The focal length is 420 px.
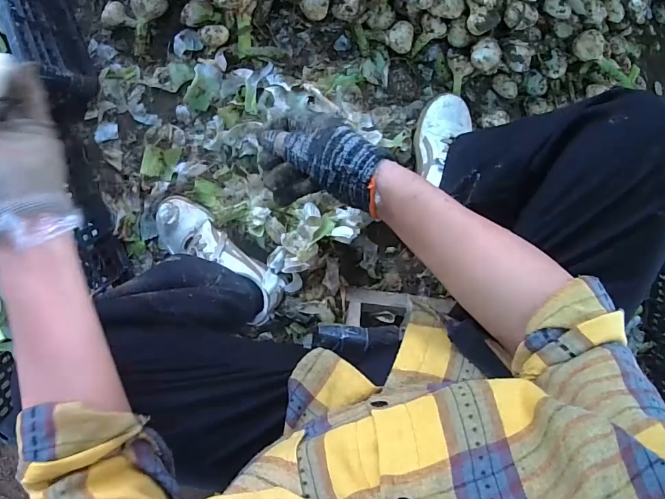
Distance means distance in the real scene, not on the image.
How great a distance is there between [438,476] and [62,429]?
22.8 centimetres

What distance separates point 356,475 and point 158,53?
0.657 meters

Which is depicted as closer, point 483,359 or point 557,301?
point 557,301

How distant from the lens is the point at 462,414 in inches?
9.38

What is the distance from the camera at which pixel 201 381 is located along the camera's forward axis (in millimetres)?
337

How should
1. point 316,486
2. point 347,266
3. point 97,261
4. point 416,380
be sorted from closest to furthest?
1. point 316,486
2. point 416,380
3. point 97,261
4. point 347,266

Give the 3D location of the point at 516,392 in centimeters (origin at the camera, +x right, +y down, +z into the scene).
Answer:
(12.1, 8.8, 24.0)

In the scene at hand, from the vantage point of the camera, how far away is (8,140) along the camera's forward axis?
20.9 cm

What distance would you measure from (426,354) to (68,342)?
286mm

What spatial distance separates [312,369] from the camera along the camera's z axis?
382 mm

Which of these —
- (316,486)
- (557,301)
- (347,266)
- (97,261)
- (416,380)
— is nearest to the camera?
(316,486)

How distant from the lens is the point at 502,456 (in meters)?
0.210

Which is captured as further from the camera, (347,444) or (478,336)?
(478,336)

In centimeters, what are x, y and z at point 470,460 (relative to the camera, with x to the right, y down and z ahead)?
(8.4, 11.8, 21.1)

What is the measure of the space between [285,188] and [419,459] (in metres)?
0.285

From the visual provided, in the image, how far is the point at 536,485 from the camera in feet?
0.588

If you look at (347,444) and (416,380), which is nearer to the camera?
(347,444)

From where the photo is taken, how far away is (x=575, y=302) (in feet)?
0.879

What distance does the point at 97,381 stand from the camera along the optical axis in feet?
0.775

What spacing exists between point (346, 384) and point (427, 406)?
10.8 centimetres

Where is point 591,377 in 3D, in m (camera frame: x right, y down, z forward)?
(0.166, 0.076, 0.219)

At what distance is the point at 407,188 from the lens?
0.328 meters

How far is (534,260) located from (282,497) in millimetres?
244
